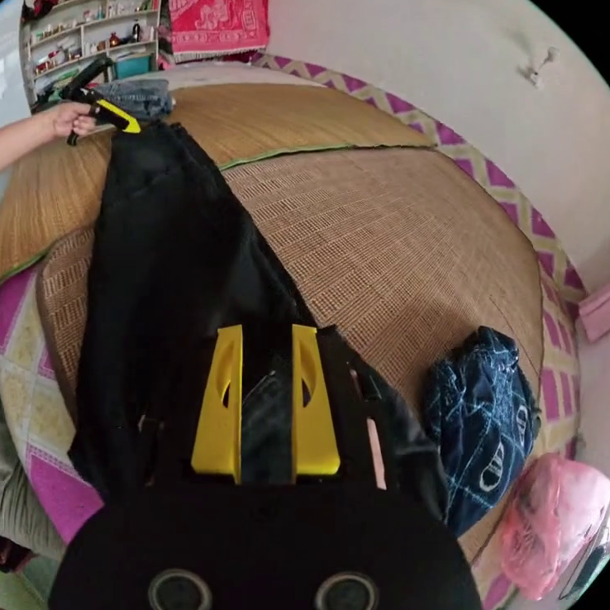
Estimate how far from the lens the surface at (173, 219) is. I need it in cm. 34.5 centimeters.
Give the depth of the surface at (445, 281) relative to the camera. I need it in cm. 51.7 centimeters.
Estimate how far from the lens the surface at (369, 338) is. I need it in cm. 36.2 centimeters.
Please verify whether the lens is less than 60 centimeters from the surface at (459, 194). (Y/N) N.
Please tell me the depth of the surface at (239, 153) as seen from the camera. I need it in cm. 53.6 centimeters.
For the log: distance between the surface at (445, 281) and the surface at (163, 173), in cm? 67.9 centimeters.
